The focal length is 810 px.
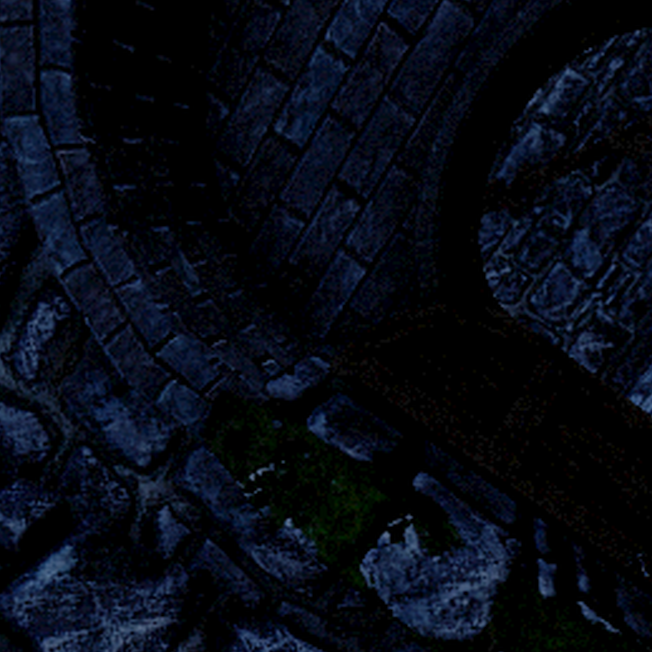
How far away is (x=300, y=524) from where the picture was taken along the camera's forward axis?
3.03 meters

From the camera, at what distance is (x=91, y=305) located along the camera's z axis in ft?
10.6

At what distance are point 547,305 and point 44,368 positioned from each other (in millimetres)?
8273

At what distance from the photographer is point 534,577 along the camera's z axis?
120 inches

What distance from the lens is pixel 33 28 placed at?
123 inches

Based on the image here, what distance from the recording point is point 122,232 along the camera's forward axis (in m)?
3.20

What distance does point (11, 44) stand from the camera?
3.15 m

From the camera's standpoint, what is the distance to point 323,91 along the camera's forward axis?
3.98 m

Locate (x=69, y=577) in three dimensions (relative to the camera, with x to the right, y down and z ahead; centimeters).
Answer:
(-99, 101, 328)

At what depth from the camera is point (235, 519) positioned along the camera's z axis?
10.9 feet

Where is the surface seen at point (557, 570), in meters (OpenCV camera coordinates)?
(0.99, 1.05, 3.23)

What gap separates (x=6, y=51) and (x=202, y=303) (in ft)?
3.50

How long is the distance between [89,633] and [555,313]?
8.55 meters

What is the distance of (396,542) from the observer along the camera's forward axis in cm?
294

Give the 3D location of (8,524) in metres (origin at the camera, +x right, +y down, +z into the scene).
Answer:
(-1.23, 0.82, 3.39)
